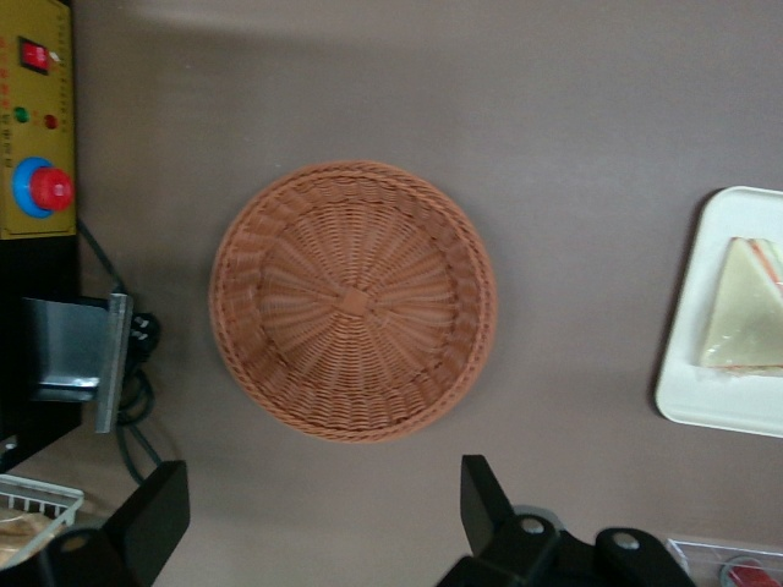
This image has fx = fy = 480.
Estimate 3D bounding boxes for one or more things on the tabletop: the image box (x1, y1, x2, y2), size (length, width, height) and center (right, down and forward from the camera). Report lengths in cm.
1. brown wicker basket: [210, 161, 497, 443]; [28.4, 28.1, 5.7]; [-3.8, 1.2, 50.9] cm

